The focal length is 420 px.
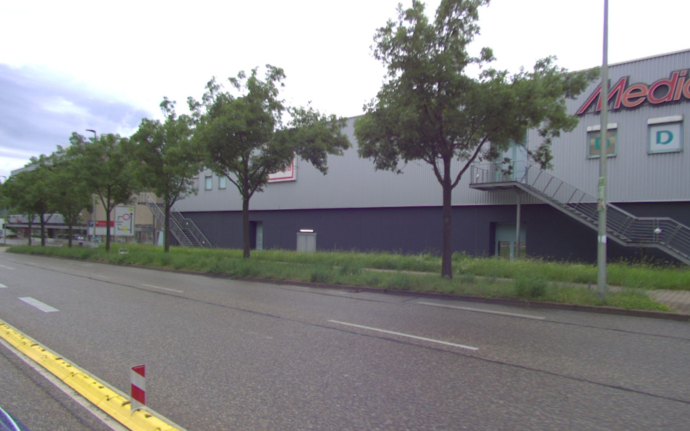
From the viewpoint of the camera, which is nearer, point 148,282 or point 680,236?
point 148,282

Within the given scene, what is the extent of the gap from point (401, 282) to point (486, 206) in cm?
1543

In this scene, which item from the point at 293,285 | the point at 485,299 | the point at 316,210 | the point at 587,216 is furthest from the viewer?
the point at 316,210

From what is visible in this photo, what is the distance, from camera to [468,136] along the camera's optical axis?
37.2 feet

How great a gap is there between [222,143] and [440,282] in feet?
33.9

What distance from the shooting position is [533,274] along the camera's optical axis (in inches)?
476

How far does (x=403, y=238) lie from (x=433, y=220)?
2.62 metres

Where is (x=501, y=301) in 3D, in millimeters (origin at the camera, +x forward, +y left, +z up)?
(10281, -3900, -2092)

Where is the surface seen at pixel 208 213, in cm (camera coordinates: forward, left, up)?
(4580, 1482, 22)

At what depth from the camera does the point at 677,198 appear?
766 inches

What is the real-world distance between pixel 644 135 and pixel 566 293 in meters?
14.9

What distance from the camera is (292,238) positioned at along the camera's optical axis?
3720 cm

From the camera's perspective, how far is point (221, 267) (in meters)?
17.1

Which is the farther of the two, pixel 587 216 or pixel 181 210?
pixel 181 210

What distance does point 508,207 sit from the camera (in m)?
24.8

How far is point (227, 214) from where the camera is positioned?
144 feet

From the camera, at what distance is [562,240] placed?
2286 cm

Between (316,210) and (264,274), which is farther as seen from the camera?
(316,210)

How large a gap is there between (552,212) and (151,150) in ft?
72.5

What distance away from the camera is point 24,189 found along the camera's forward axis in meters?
42.1

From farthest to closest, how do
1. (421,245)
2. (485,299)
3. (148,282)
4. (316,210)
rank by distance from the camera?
(316,210), (421,245), (148,282), (485,299)

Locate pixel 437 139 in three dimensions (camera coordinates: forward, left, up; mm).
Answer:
(12295, -2722, 2174)

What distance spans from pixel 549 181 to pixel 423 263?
9773 millimetres
